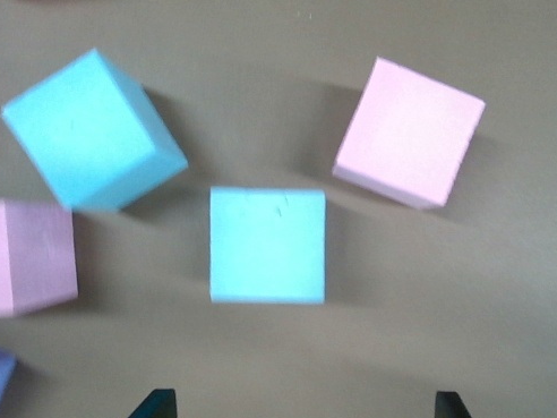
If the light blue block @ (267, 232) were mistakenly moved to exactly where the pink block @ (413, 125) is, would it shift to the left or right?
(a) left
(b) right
(b) right

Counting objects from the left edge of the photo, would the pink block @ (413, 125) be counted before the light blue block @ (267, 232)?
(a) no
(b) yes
(a) no

